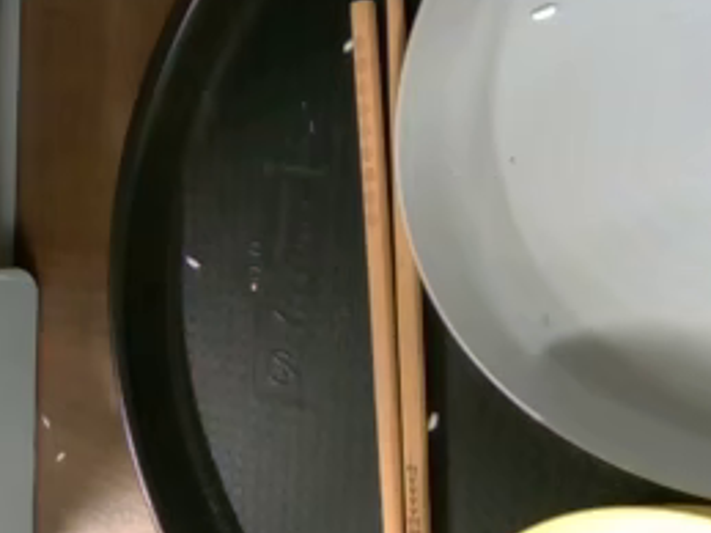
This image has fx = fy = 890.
Prompt: Give the depth of the point at (374, 100) relative to the camera. [mm] Roughly is fine.
Response: 304 millimeters

Prompt: How much distance separates the camera from the point at (544, 517)? [mm] Roughly is fine.
Response: 290 millimeters

Prompt: Compute the depth of the point at (693, 135) in camera coordinates. [mm] Roughly is fine.
Response: 260 millimeters

Prompt: Of the point at (643, 190) and the point at (45, 97), which has the smaller depth?
Response: the point at (643, 190)

Prompt: Tell me: the point at (325, 20) or the point at (86, 4), which is nearer the camera?
Response: the point at (325, 20)

